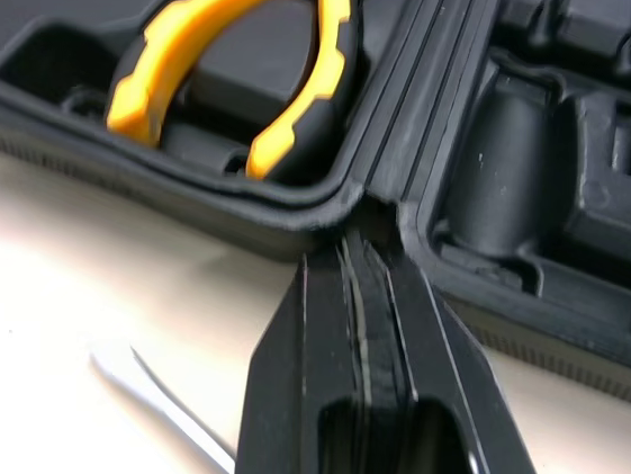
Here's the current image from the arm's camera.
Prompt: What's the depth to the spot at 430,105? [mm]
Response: About 105 mm from the camera.

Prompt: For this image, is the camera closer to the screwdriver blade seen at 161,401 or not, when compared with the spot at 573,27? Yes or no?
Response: yes

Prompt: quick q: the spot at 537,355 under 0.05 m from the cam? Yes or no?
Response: no

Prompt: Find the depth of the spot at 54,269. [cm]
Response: 11.6 cm or so.

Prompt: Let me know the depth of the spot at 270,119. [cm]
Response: Maybe 10.6 cm.

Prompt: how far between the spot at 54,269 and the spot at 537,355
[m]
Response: Looks like 0.119 m.

